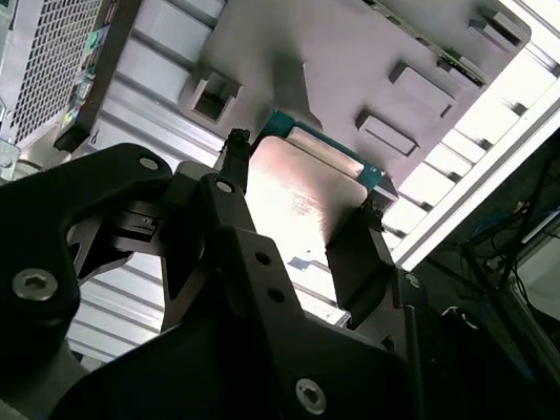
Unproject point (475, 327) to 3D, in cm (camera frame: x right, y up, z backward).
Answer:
(5.1, -3.1, -10.9)

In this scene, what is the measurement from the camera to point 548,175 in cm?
132.1

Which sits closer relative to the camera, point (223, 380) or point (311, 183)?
point (223, 380)

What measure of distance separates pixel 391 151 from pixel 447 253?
3.717ft

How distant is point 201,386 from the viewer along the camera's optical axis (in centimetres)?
6.4

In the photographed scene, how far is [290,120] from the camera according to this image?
13.5 centimetres

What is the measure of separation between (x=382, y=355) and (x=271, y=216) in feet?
0.256

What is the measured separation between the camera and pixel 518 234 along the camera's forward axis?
1251 mm

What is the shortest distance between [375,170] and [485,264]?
4.921ft

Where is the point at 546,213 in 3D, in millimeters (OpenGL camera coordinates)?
(739, -10, -1169)

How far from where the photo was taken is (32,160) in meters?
0.301

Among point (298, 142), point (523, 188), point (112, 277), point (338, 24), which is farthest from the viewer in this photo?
point (523, 188)

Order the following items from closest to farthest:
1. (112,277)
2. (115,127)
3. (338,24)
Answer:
(338,24) → (115,127) → (112,277)

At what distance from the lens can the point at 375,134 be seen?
1.208 ft

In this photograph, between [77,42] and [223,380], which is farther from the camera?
[77,42]

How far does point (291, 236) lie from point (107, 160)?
0.259ft

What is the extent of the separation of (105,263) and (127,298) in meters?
0.433

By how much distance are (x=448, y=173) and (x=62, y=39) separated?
34.4 cm

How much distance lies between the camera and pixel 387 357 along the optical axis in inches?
3.42

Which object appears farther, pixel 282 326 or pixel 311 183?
pixel 311 183

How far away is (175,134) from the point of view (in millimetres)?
387

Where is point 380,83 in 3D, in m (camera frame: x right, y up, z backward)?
(0.085, 0.106, -0.356)

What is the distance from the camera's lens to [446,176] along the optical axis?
0.413m
